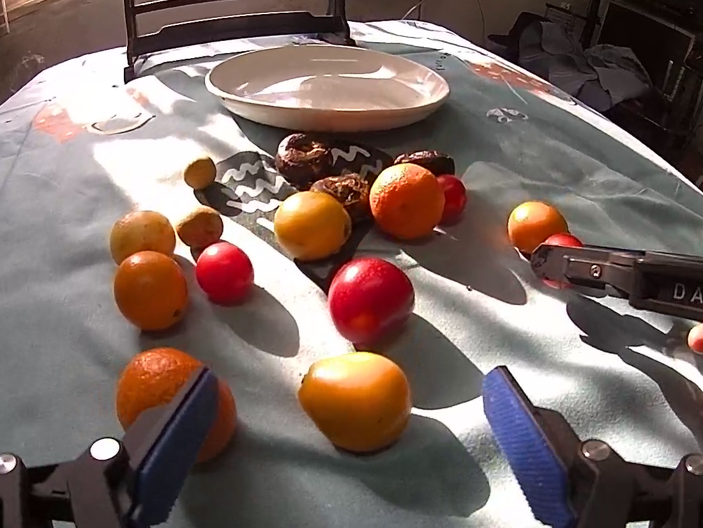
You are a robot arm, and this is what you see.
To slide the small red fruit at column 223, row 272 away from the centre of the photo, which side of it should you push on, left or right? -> Right.
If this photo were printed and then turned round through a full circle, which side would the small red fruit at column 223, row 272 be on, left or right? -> Left.
